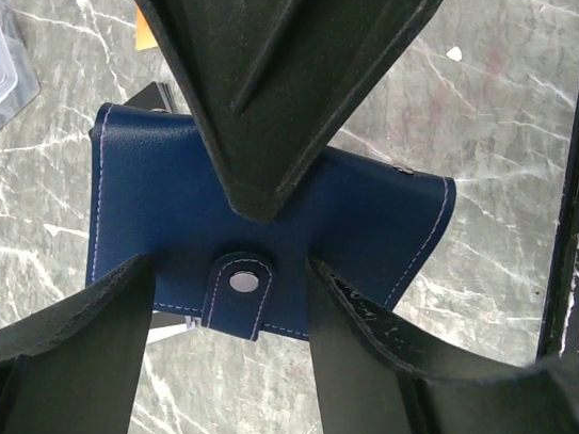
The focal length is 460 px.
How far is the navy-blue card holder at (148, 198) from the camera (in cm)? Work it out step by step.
Real span ≈ 10.3 cm
Opposite edges: (91, 199), (417, 272)
Span in pixels = sqrt((417 - 91)^2 + (272 - 199)^2) = 334 px
Depth = focal length * real span / span in pixels = 460 * 10.3 / 334 = 14.2 cm
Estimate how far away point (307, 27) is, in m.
0.101
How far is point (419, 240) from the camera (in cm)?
13.5
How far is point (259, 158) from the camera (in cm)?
12.2
